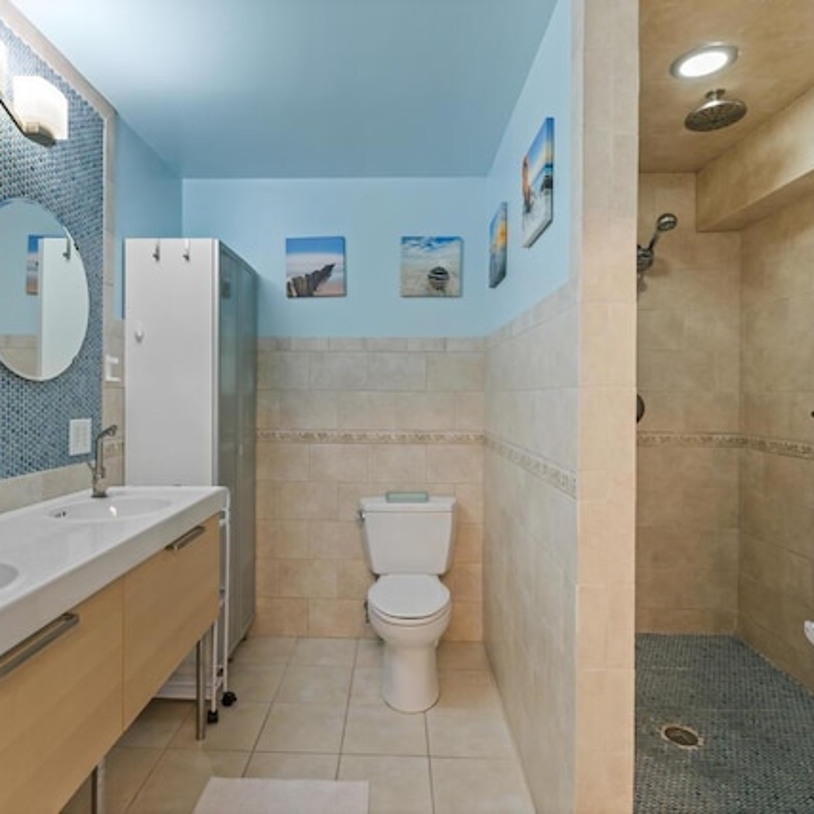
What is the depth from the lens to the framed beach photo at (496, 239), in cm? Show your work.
Opposite edges: (499, 203), (497, 286)
Physical span parallel to the image plane ≈ 37.5 cm
Apparent span = sqrt((499 - 497)^2 + (286 - 203)^2) = 83 px
Focal length ≈ 510 px
Depth = focal length * physical span / apparent span = 510 * 37.5 / 83 = 230.4 cm
